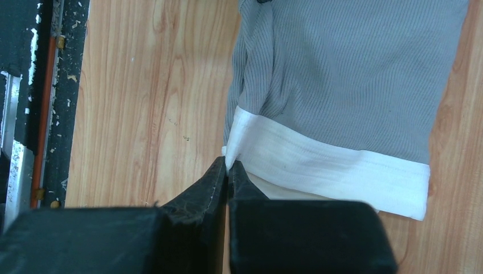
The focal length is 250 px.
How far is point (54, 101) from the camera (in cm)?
20.7
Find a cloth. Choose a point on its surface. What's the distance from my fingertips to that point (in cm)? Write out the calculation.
Where the fingertips would meet: at (229, 165), depth ~ 14.9 cm
Cloth: at (343, 63), depth ~ 15.2 cm
Ahead = object depth - fingertip depth = 15.2 - 14.9 = 0.3 cm
Right of the fingertips ~ 7.1 cm
Down from the fingertips ~ -6.3 cm
Distance = sqrt(ahead**2 + right**2 + down**2) = sqrt(0.3**2 + 7.1**2 + (-6.3)**2) = 9.5 cm
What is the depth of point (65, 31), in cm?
20.5
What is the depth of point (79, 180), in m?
0.184
